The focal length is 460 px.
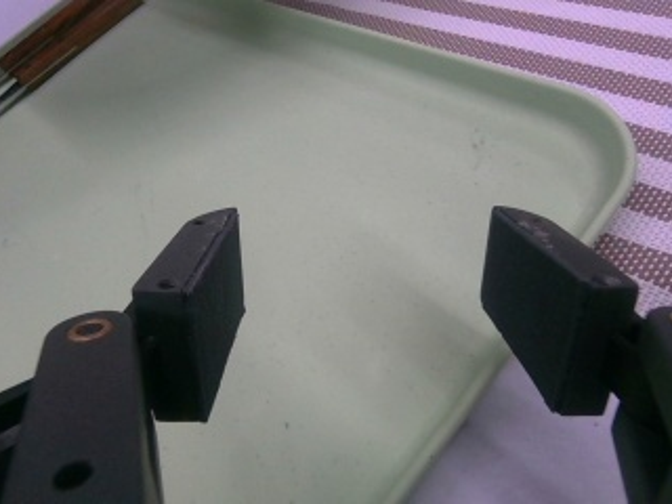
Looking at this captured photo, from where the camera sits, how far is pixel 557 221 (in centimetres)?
14.2

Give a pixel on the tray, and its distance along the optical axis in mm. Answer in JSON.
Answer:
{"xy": [328, 177], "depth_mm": 178}

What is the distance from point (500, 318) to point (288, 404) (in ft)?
0.227

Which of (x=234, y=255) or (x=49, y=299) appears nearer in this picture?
(x=234, y=255)

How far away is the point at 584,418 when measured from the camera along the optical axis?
0.376 ft

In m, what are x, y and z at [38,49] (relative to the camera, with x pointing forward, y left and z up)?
(0.303, 0.200, 0.137)

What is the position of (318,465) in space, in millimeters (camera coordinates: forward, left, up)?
(124, 5, -58)

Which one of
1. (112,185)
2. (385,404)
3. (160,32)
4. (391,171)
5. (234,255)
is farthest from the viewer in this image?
(160,32)

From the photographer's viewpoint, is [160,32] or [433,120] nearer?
[433,120]

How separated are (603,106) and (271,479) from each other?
15.1 centimetres

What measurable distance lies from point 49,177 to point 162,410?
0.206 m

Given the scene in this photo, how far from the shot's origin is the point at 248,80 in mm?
227

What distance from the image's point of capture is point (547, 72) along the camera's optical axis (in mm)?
180

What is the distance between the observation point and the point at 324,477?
12.2 cm

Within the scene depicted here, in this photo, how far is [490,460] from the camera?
0.115 metres

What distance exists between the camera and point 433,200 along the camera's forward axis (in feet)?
0.520

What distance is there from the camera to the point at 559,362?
7.4 cm

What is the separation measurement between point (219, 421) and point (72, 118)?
20.7 centimetres
